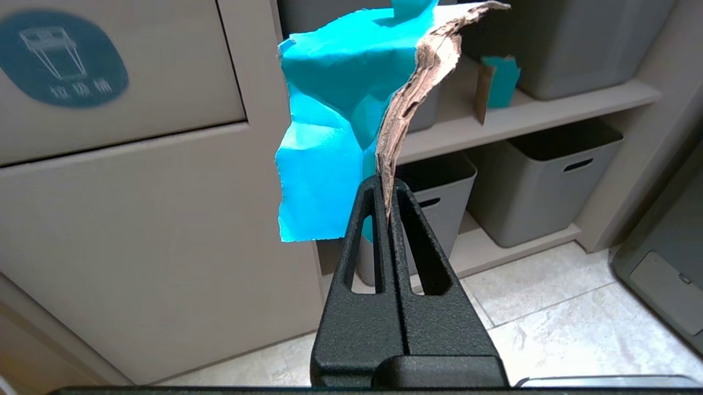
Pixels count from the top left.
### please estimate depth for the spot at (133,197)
The camera is 46.1 centimetres from the spot at (133,197).

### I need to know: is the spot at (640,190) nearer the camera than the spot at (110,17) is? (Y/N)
N.

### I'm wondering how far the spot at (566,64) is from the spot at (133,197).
74.0 centimetres or so.

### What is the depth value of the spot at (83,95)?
I'd say 37.6 centimetres.

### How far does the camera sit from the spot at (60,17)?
32.4 centimetres.

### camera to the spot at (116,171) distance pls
43.1 centimetres, roughly.

